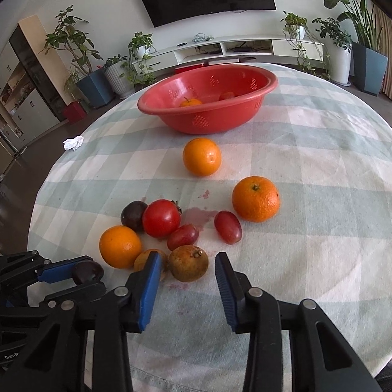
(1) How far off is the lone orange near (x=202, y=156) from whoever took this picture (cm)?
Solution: 16.5 cm
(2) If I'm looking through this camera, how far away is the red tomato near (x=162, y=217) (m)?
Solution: 0.145 m
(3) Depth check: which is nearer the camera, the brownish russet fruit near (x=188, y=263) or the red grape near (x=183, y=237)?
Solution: The brownish russet fruit
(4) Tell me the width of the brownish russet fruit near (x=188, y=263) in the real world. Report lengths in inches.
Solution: 1.1 in
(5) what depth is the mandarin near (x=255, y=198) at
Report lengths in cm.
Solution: 12.7 cm
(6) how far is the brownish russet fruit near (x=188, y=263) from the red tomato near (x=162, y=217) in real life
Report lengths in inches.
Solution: 1.7 in
